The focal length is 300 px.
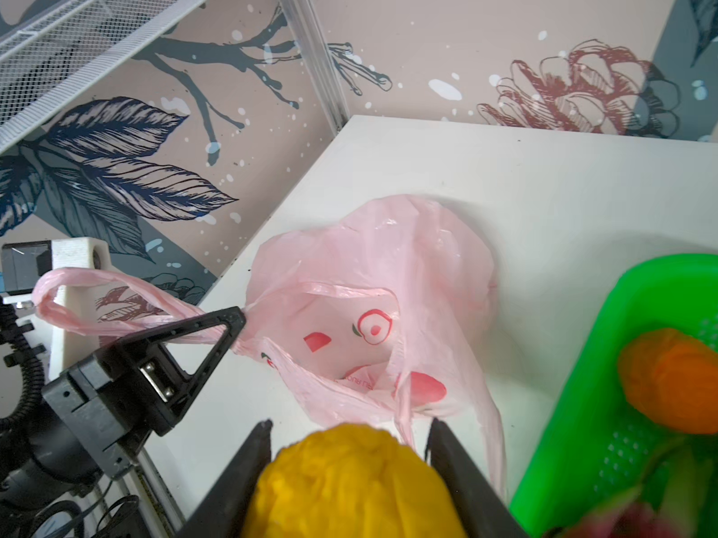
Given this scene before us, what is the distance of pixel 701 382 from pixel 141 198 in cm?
68.8

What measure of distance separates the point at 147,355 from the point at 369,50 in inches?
24.41

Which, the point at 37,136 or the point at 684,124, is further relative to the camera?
the point at 684,124

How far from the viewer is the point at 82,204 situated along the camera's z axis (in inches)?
16.96

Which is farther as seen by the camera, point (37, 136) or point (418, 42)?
point (418, 42)

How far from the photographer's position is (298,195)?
62.1 cm

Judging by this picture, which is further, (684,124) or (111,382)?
(684,124)

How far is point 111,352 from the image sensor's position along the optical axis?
0.186 metres

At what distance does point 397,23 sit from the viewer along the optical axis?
1.709 ft

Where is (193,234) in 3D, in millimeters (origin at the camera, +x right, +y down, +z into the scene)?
(-318, -62, 571)

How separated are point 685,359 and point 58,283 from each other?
1.417 ft

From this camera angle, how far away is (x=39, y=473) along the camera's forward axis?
0.173m

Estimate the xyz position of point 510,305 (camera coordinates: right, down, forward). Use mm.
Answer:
(182, 41, 369)

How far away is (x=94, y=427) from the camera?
165 mm

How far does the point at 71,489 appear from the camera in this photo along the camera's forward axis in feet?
0.610

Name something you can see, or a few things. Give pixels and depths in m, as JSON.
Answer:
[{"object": "yellow ball", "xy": [351, 480], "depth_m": 0.067}]

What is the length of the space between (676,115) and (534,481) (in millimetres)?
490

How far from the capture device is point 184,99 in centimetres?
49.2
